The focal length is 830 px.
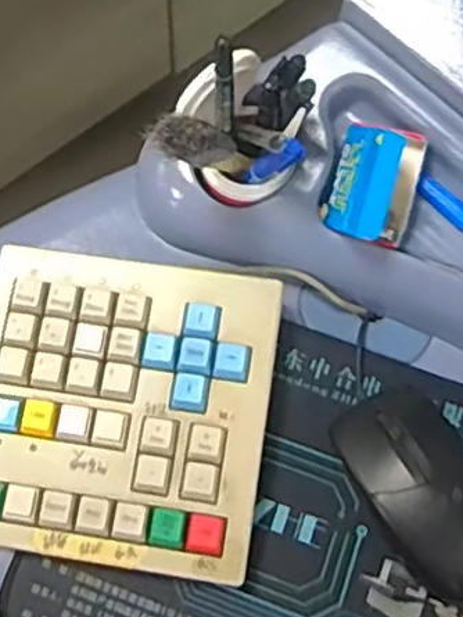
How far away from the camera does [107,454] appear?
0.421 metres

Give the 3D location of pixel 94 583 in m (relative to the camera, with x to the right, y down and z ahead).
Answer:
(-0.070, 0.141, 0.425)

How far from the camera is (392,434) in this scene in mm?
425

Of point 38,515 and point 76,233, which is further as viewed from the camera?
point 76,233

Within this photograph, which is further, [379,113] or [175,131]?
[379,113]

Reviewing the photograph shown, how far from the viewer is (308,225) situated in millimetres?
449

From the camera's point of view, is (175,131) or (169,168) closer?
(175,131)

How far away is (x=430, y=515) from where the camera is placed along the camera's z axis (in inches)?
16.02

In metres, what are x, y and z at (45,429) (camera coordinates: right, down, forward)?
(-0.095, 0.062, 0.420)

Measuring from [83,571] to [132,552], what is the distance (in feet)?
0.115

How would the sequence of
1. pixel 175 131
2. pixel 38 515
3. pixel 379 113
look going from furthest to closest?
pixel 379 113 → pixel 38 515 → pixel 175 131

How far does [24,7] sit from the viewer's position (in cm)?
90.9

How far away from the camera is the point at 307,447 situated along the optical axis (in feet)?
1.472

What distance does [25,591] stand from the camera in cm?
42.6

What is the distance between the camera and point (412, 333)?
47.3 centimetres

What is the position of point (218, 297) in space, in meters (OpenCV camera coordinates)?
(-0.007, -0.006, 0.436)

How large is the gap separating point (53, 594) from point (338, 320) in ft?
0.696

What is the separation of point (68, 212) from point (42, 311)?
0.091 m

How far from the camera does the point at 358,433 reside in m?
0.433

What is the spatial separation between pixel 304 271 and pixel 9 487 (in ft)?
0.643

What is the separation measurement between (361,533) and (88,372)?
16.5 centimetres

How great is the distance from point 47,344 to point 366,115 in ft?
0.704

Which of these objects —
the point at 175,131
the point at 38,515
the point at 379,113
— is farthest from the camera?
the point at 379,113
